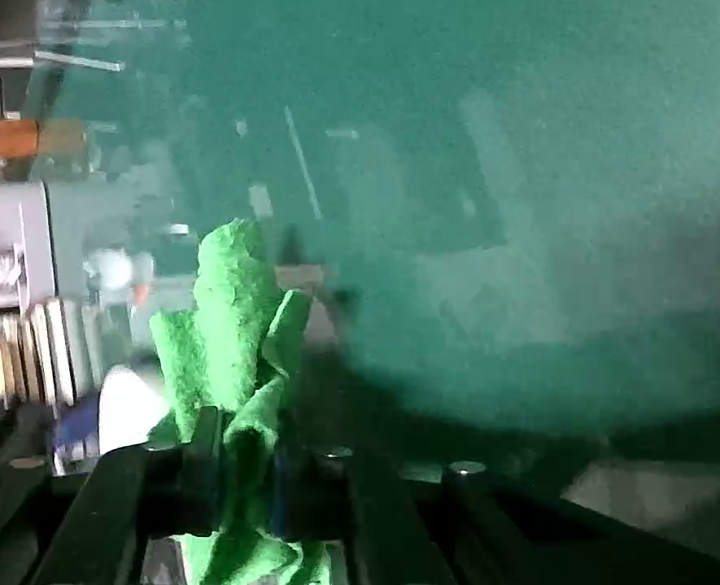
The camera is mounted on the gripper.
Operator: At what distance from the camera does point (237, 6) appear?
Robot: About 22.0 cm from the camera.
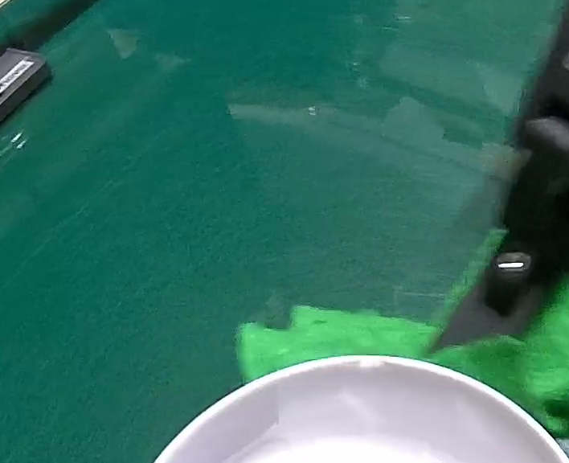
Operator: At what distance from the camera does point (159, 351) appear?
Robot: About 21.5 cm from the camera.
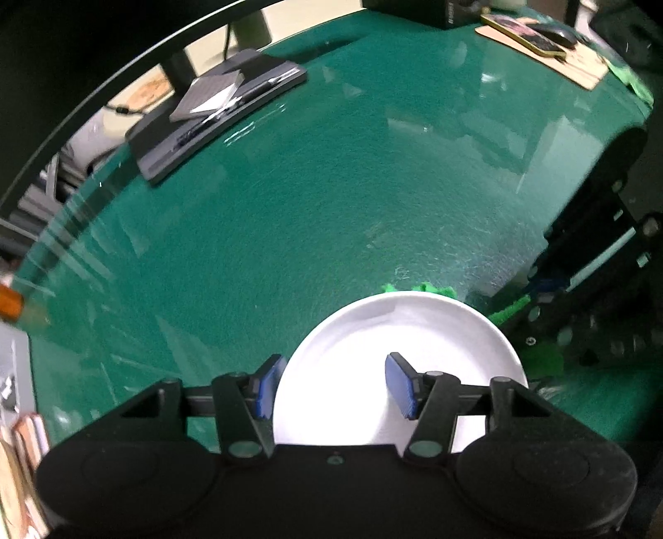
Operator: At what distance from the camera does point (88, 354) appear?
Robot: About 22.2 cm from the camera.
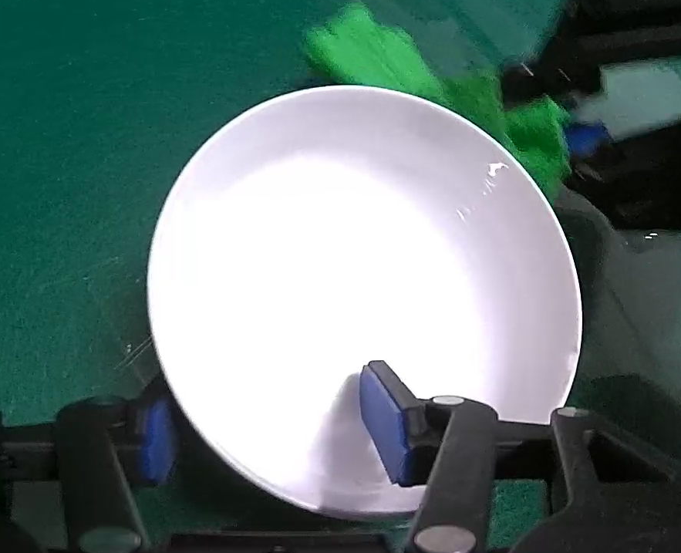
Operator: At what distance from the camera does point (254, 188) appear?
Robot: About 14.8 cm from the camera.
